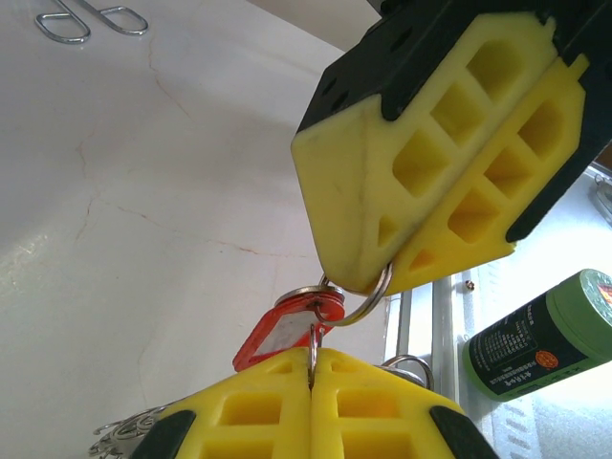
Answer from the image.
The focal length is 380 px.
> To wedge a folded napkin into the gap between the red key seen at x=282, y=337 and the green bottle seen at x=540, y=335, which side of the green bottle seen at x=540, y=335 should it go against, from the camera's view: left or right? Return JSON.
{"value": "left"}
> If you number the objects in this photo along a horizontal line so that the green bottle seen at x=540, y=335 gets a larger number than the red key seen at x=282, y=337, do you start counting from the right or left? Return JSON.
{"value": "left"}
